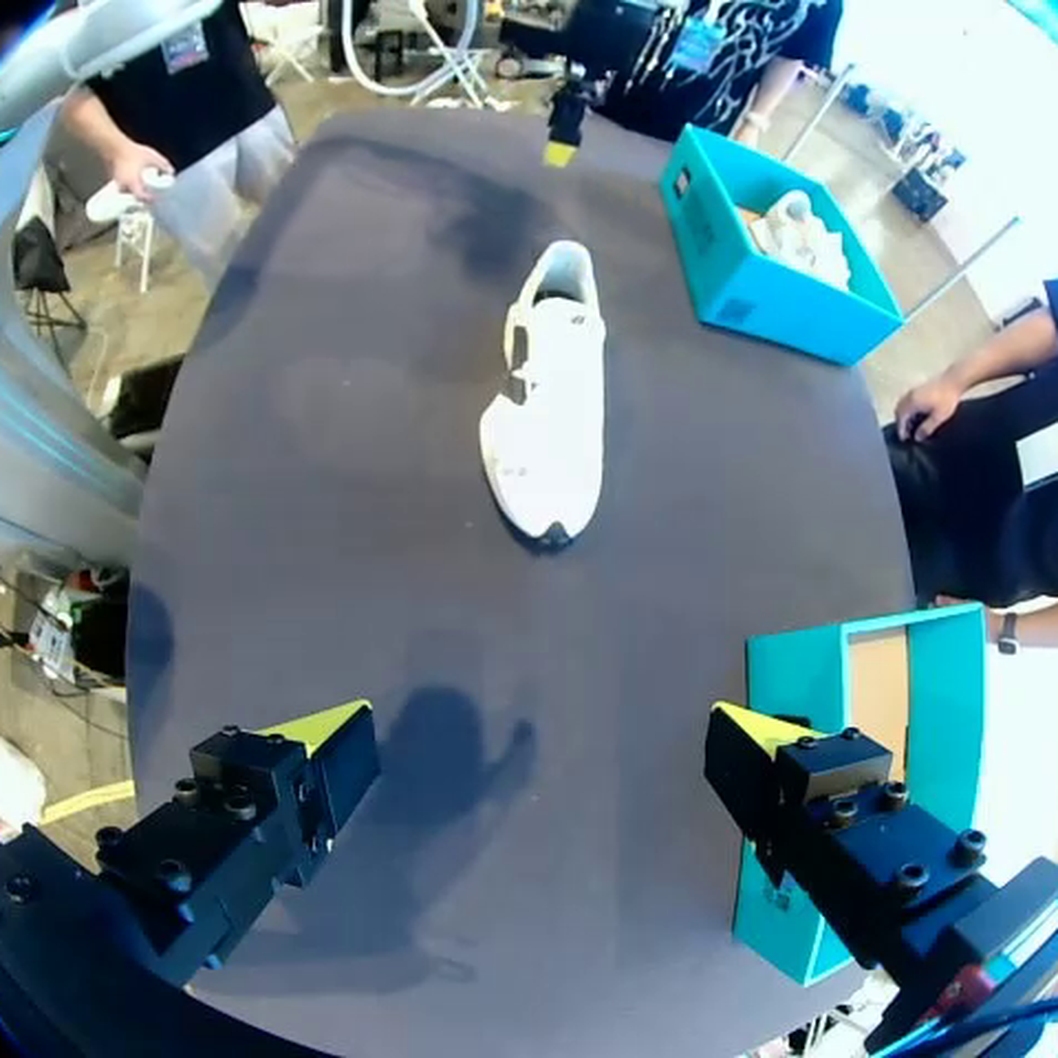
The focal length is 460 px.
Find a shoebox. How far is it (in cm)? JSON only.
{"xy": [750, 296], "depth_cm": 48.3}
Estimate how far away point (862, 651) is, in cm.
46.8
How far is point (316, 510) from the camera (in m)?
0.395
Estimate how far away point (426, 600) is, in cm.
39.7
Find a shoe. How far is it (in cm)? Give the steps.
Pixel: (541, 430)
Edge pixels: (501, 393), (603, 395)
Span in the image = √((603 − 501)² + (395 − 393)²) = 102 px
Actual span ≈ 8.8 cm
Distance from the camera = focal length × actual span / span in the image = 460 × 8.8 / 102 = 39.7 cm
